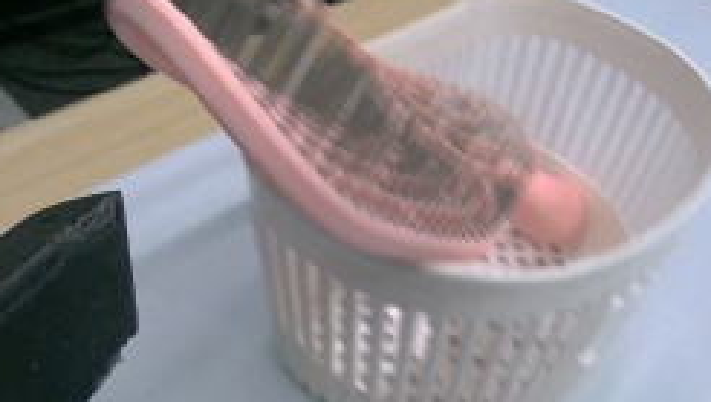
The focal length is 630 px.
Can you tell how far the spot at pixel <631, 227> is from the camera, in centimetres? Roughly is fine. Around 25cm.
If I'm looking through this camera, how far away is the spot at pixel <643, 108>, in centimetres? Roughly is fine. Around 23cm.
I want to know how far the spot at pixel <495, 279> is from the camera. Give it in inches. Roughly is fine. Around 6in.
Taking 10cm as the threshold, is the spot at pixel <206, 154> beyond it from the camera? Yes.
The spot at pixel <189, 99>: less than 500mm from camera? Yes.
